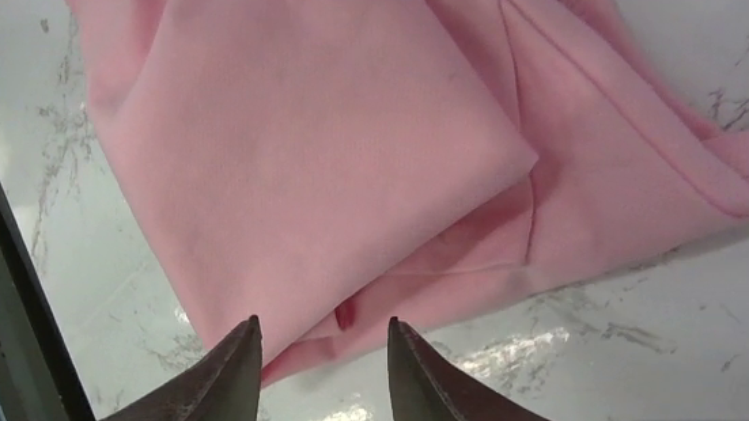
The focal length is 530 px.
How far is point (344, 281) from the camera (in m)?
0.176
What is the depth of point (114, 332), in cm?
34.6
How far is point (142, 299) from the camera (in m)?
0.320
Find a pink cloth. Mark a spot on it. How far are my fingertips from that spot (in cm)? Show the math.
Where the fingertips would meet: pixel (323, 337), depth ≈ 14.9 cm
Pink cloth: pixel (358, 129), depth ≈ 16.7 cm
Forward = object depth − fingertip depth = 16.7 − 14.9 = 1.8 cm
Right of the fingertips ≈ 1.0 cm
Down from the fingertips ≈ -6.3 cm
Total distance = √(forward² + right² + down²) = √(1.8² + 1.0² + (-6.3)²) = 6.6 cm
